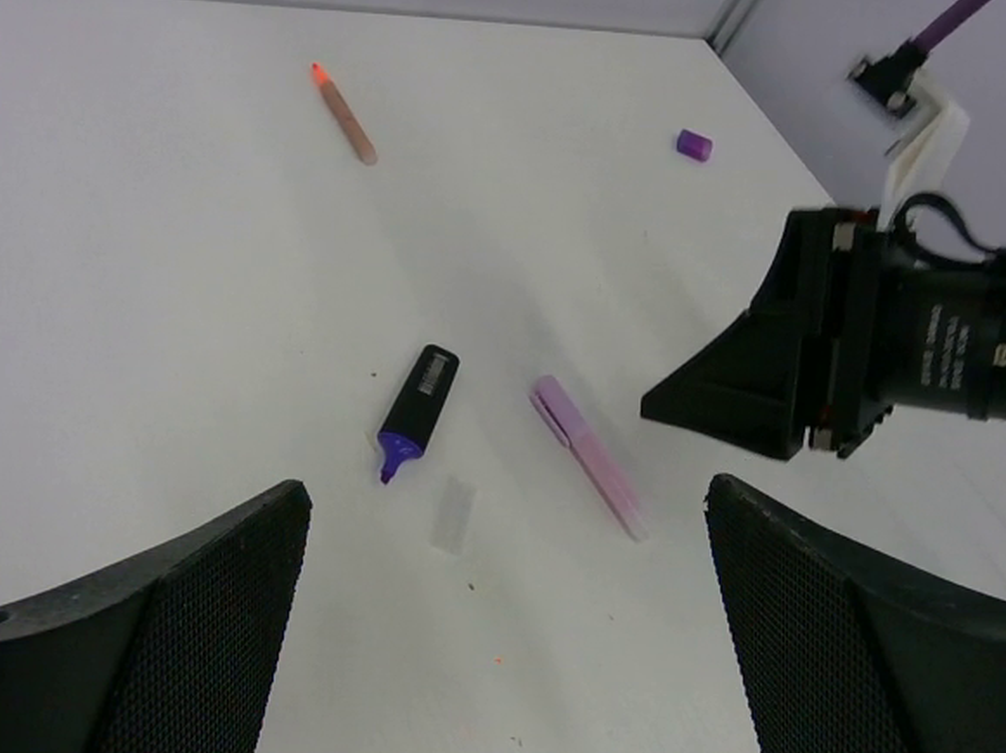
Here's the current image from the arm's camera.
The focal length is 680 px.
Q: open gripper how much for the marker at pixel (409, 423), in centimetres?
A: 2.5 centimetres or so.
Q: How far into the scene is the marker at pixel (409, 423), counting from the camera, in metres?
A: About 0.377 metres from the camera.
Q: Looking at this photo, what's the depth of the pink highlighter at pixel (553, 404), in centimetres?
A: It's roughly 42.3 centimetres from the lens.
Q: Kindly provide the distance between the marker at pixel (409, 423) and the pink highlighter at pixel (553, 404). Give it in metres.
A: About 0.095 metres.
